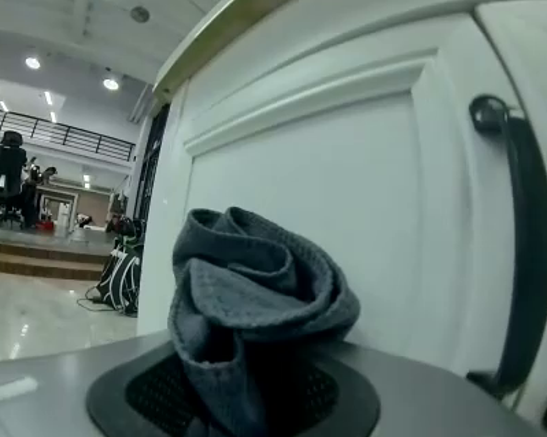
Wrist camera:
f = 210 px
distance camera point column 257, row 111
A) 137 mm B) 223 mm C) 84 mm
A
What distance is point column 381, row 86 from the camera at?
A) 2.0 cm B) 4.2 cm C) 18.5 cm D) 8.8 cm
D
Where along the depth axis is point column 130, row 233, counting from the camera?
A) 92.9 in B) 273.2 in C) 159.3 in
A
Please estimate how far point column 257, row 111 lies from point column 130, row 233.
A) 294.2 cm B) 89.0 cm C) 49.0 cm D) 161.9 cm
A
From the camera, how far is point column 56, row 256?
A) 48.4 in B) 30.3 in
A
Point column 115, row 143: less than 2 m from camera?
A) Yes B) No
B
